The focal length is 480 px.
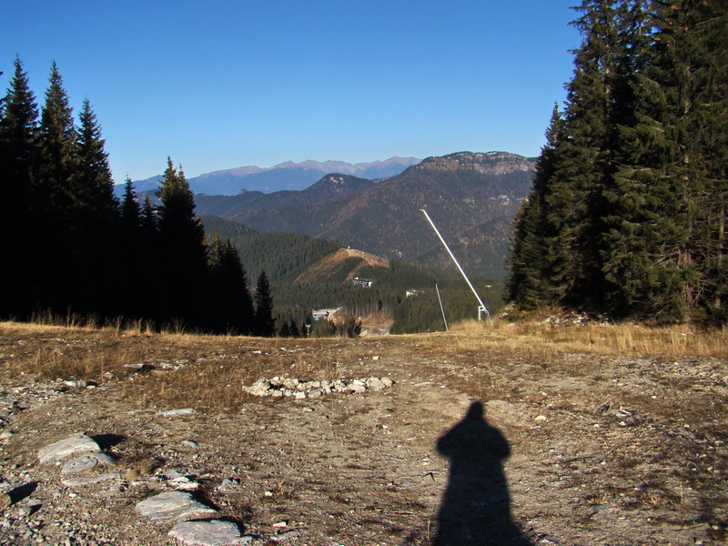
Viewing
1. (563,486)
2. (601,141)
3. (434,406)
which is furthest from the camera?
(601,141)

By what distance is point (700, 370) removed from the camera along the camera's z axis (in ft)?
27.5

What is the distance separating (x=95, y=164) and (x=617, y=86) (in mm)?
36732

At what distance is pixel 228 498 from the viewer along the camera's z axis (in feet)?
14.5

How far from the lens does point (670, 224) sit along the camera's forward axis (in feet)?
51.7

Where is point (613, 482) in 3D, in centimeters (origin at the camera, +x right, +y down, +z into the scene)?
(241, 203, 468)

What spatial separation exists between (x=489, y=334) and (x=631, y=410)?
1010 cm

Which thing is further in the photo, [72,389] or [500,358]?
[500,358]

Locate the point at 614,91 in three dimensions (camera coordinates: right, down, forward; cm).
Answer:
(1271, -921, 2461)

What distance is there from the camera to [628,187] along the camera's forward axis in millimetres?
17264

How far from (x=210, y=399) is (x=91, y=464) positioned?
277 centimetres

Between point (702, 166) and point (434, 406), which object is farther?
point (702, 166)

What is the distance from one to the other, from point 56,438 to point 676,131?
18460mm

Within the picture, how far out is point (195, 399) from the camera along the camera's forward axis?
7554 millimetres

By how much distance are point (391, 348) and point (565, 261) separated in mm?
17613

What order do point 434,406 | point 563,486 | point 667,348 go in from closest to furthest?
point 563,486 → point 434,406 → point 667,348

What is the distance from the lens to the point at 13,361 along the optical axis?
8.60 meters

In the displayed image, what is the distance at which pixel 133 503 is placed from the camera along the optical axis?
4199 millimetres

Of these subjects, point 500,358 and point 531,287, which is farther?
point 531,287

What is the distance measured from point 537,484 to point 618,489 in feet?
2.35

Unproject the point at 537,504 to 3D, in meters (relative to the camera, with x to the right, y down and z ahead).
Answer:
(1.57, 2.10, 4.39)

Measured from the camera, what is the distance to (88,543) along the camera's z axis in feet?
11.8

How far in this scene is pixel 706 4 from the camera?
15.9 metres
